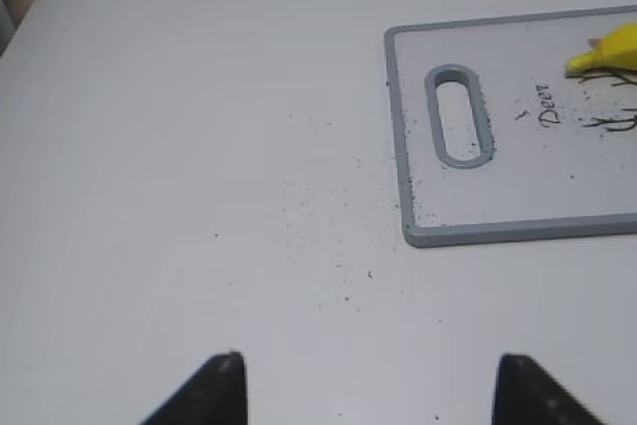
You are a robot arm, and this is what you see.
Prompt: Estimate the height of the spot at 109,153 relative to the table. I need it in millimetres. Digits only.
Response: 0

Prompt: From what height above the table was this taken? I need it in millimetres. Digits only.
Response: 333

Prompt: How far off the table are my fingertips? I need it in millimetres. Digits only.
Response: 220

